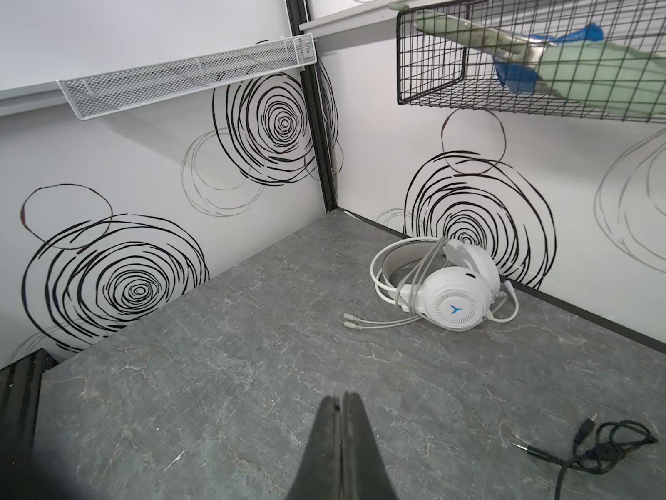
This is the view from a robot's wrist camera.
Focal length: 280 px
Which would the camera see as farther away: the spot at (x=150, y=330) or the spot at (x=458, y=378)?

The spot at (x=150, y=330)

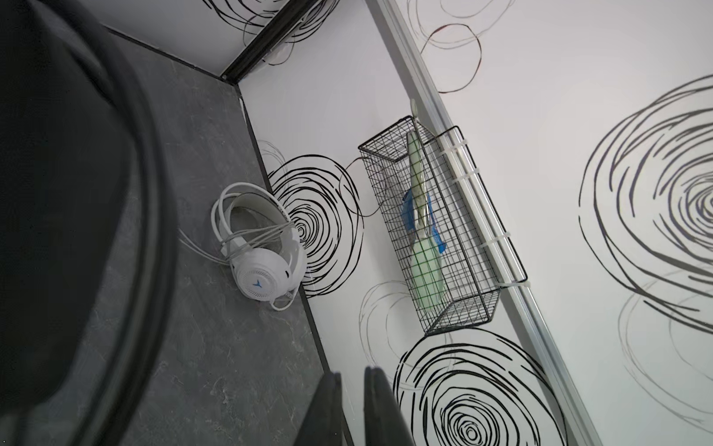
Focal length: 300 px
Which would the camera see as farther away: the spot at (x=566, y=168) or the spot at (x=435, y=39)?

The spot at (x=435, y=39)

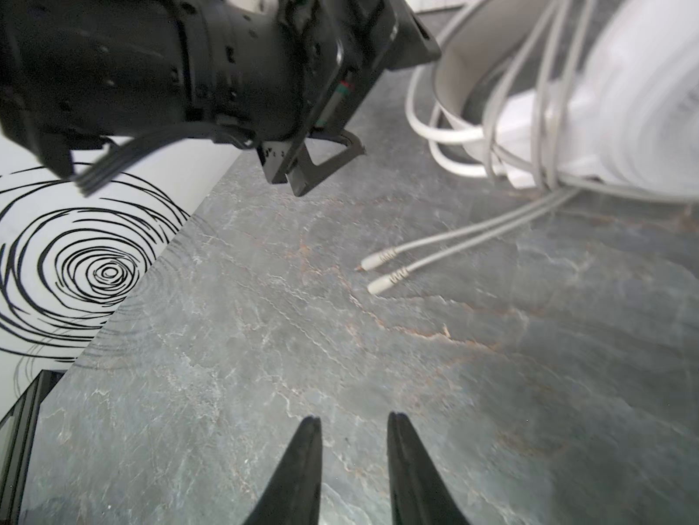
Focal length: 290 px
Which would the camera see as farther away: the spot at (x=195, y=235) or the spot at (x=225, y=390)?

The spot at (x=195, y=235)

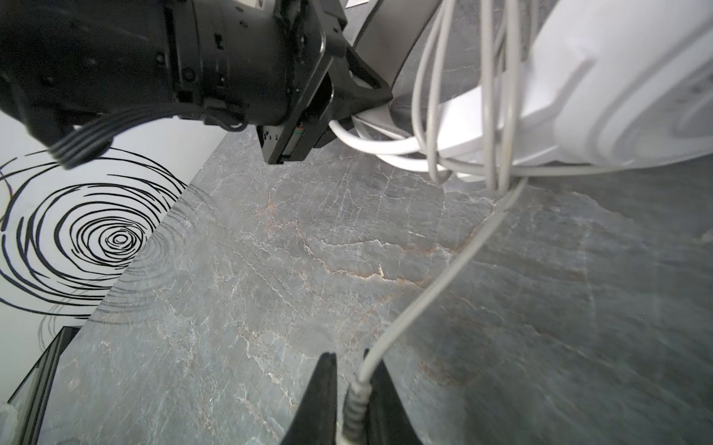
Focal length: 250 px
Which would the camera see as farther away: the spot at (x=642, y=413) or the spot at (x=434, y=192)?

The spot at (x=434, y=192)

